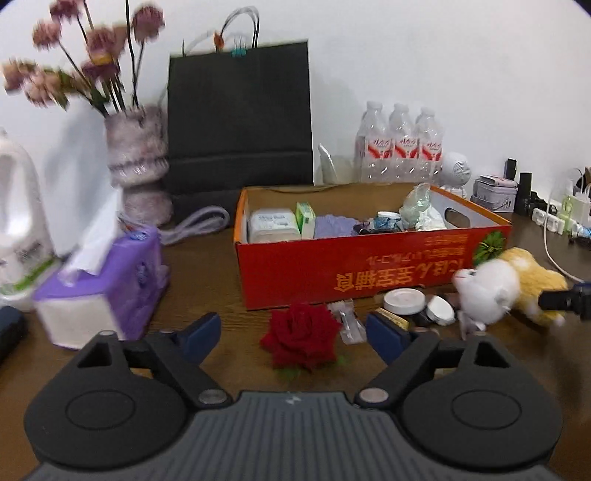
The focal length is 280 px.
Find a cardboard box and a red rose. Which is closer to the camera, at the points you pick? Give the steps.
Cardboard box: pixel (280, 274), depth ≈ 24.1 cm
Red rose: pixel (302, 333), depth ≈ 19.1 cm
Depths: 19.1 < 24.1
Closer to the camera: red rose
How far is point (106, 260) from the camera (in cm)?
19.7
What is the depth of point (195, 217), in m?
0.424
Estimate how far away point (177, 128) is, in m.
0.411
